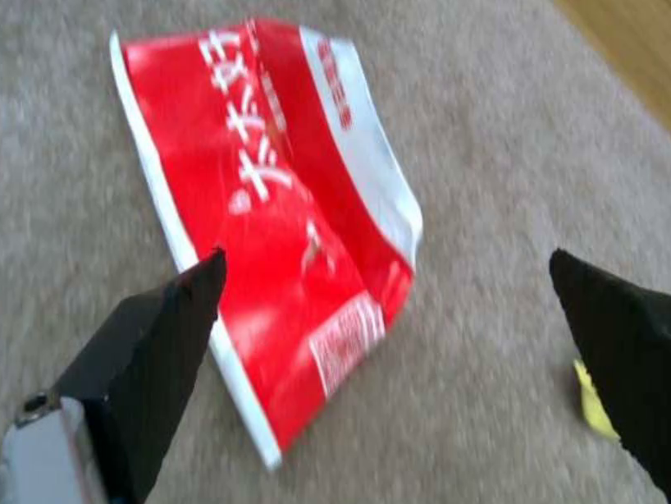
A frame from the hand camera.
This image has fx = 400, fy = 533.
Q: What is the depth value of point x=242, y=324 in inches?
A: It's roughly 6.6 inches from the lens.
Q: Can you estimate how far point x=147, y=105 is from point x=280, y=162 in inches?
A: Straight line: 2.6 inches.
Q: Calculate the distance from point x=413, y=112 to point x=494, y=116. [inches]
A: Just about 3.7 inches.
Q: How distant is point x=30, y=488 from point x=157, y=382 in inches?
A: roughly 1.1 inches
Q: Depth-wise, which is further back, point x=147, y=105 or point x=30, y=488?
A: Point x=147, y=105 sits farther back.
